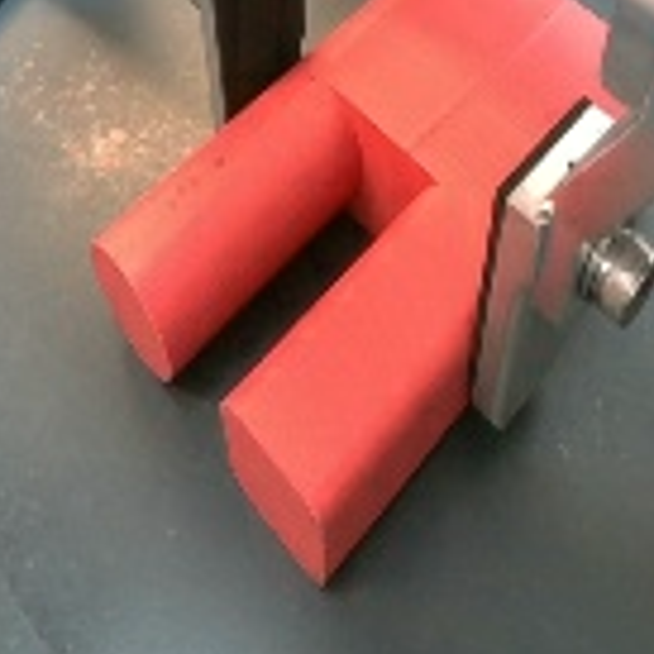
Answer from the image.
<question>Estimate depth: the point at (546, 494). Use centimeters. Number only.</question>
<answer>13.4</answer>
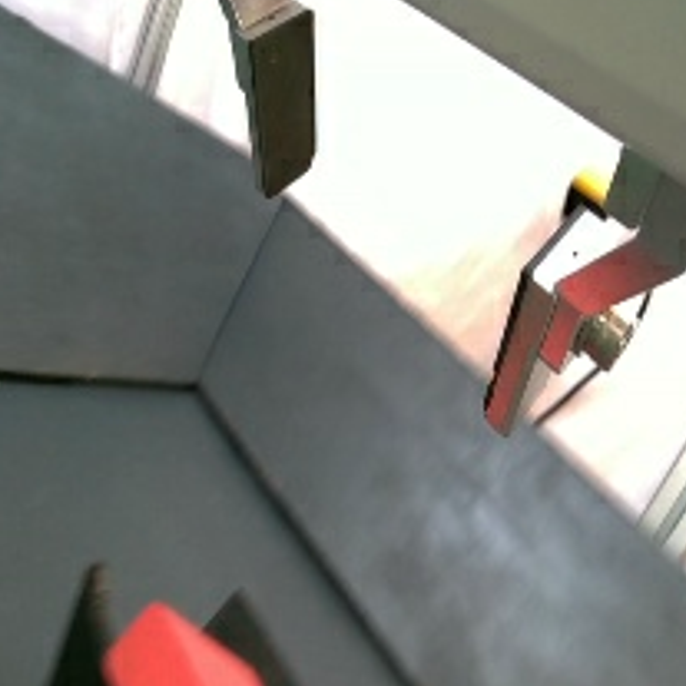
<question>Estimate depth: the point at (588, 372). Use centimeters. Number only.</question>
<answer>52.0</answer>
